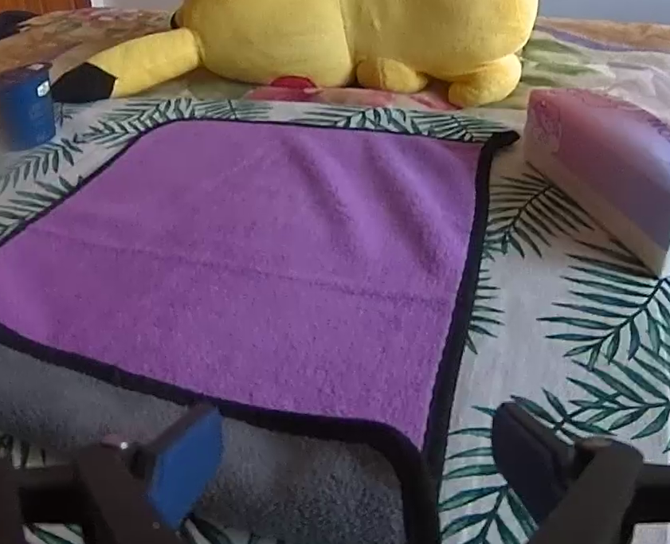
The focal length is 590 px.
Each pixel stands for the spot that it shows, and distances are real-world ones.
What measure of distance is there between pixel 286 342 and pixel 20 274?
169 mm

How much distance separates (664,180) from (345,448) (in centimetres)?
21.2

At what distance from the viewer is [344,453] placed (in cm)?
19.0

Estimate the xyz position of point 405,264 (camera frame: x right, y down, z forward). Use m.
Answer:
(0.036, -0.004, 0.299)

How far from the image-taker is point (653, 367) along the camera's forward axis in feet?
0.783

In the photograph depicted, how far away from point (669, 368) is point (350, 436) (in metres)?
0.154

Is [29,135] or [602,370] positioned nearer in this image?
[602,370]

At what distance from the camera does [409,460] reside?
0.583ft

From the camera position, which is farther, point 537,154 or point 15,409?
point 537,154

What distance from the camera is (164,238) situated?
33.0 centimetres

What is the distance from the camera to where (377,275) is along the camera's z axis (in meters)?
0.294

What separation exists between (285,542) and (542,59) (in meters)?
0.619

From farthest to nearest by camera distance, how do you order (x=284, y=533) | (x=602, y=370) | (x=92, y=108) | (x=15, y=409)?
(x=92, y=108) → (x=602, y=370) → (x=15, y=409) → (x=284, y=533)

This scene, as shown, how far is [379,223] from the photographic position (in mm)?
332

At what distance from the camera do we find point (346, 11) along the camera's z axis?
0.538m

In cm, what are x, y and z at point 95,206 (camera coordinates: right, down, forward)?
(-15.8, -4.3, 36.6)

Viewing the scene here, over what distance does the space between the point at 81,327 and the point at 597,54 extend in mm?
656

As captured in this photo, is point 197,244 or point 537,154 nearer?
point 197,244

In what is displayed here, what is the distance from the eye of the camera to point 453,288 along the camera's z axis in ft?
0.928

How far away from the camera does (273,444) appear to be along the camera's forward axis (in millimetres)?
202

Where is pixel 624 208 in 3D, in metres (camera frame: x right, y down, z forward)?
(0.162, -0.036, 0.303)

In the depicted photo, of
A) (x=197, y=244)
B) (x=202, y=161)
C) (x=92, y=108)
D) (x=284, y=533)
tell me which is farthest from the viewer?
(x=92, y=108)

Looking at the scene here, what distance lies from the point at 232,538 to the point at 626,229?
0.260 metres
